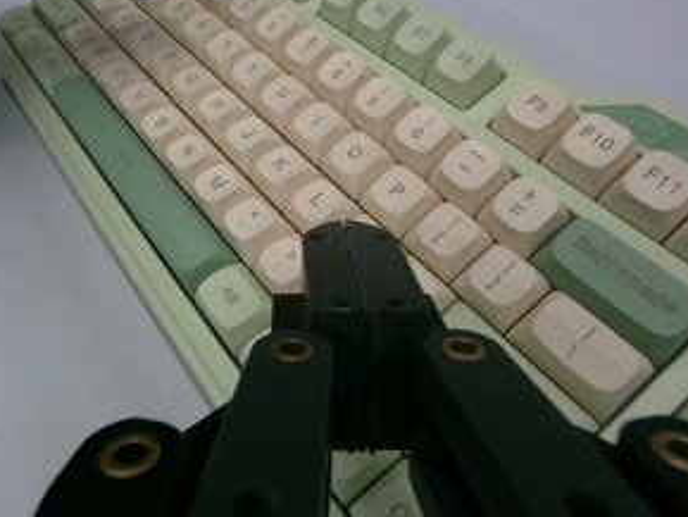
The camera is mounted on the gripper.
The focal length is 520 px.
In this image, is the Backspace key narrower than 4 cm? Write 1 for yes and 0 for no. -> 1
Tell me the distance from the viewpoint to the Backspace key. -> 12.2 cm
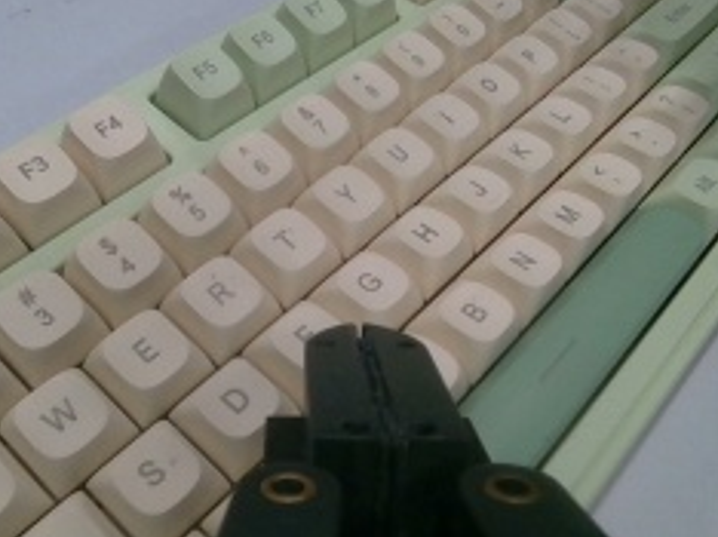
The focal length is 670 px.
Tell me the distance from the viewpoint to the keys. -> 13.0 cm
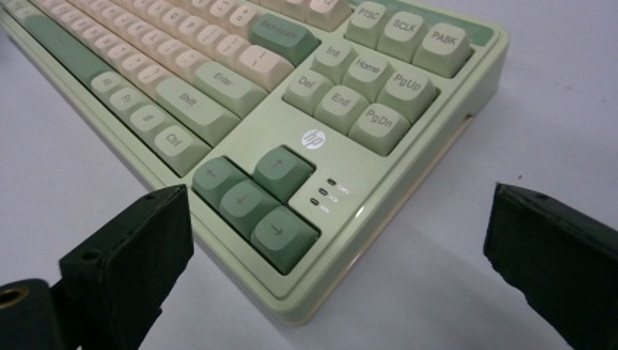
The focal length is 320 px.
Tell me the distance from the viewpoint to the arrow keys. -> 11.8 cm
